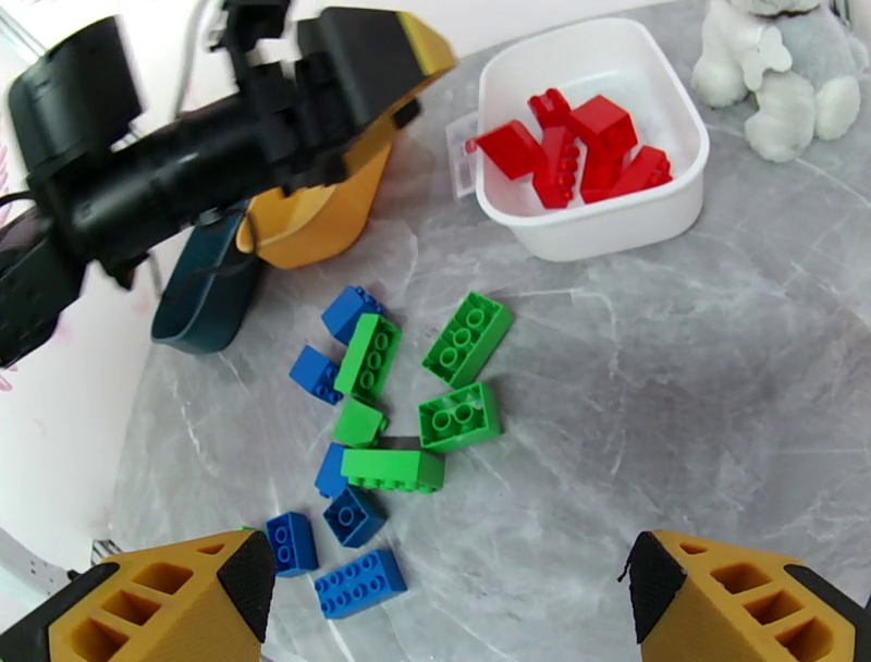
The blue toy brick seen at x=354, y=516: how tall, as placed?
2.3 centimeters.
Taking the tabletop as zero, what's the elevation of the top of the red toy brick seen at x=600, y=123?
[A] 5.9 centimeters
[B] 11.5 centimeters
A
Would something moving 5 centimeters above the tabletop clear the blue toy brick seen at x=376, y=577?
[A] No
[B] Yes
B
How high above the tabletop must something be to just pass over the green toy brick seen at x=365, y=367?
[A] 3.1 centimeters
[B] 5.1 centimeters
A
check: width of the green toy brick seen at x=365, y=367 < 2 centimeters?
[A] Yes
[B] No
B
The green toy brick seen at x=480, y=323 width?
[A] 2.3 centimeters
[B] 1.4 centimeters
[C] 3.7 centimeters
C
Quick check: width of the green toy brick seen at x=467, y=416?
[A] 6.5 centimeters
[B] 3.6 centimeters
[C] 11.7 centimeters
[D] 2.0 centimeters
B
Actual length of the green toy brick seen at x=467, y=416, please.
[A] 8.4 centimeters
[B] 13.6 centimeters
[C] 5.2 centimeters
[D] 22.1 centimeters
C
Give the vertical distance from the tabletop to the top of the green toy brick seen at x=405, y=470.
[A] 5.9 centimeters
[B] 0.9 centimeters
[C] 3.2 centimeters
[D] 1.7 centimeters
C
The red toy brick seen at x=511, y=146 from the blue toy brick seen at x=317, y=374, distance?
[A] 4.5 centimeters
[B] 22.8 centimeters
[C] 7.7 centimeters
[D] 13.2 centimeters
B
